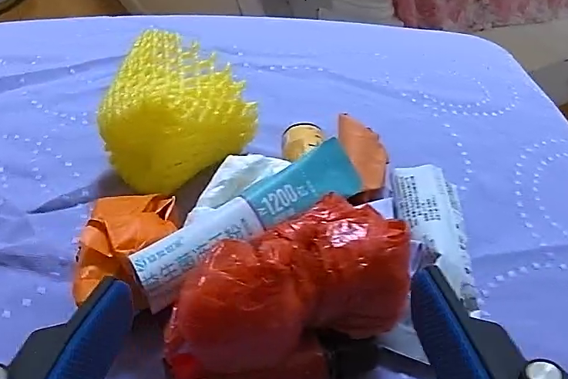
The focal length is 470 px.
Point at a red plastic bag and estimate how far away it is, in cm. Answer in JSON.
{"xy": [333, 269], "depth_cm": 12.9}
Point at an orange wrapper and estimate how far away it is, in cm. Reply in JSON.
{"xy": [128, 224], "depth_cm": 15.5}
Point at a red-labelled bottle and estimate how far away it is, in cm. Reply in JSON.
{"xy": [324, 360], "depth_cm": 14.1}
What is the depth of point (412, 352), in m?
0.15
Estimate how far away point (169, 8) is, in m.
1.41
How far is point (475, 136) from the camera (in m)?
0.27
